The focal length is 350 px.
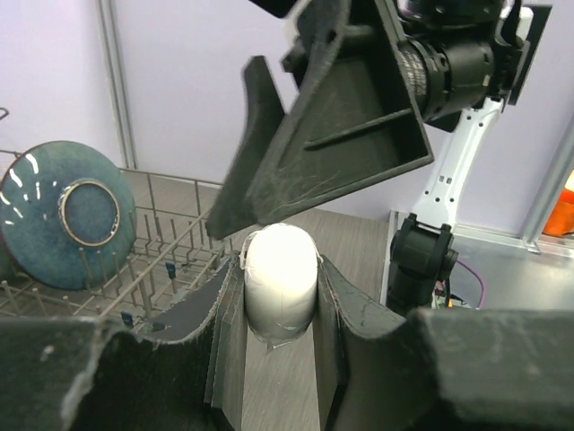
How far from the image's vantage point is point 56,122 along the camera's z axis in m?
0.734

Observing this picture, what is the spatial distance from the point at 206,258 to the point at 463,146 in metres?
0.446

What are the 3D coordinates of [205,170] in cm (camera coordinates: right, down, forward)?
(-21.0, -12.1, 90.0)

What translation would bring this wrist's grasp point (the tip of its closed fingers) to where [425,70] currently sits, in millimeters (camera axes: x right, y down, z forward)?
(80, -100, 46)

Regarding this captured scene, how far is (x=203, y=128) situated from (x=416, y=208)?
1.843ft

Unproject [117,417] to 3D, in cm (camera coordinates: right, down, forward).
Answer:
(-1.9, 2.3, 4.0)

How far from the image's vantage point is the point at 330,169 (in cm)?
14.1

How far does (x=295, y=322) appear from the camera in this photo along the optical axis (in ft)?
0.370

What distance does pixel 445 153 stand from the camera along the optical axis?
0.482m

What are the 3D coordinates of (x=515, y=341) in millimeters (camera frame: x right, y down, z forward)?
(21, 12, 33)

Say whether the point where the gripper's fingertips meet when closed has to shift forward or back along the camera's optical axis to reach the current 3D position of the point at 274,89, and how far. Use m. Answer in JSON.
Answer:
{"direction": "forward", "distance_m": 0.074}

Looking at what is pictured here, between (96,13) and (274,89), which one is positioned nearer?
(274,89)

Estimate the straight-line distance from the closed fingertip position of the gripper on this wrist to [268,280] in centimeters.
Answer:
4.1

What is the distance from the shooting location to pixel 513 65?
0.808ft

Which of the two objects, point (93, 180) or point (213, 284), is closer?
point (213, 284)

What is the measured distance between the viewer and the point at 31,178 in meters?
0.420

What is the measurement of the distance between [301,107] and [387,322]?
0.302ft

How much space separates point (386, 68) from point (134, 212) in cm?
50.8

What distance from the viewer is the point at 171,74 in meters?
0.809

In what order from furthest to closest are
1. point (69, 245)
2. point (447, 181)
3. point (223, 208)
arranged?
point (447, 181)
point (69, 245)
point (223, 208)

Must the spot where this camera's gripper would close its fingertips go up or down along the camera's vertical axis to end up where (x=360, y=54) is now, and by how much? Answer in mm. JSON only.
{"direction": "up", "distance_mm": 88}

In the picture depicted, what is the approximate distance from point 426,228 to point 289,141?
1.327 ft

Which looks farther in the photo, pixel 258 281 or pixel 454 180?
pixel 454 180

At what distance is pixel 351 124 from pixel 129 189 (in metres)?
0.490

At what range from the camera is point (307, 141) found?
138 millimetres

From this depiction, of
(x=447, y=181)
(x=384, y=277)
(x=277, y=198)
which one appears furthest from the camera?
(x=384, y=277)

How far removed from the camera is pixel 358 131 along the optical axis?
144 mm
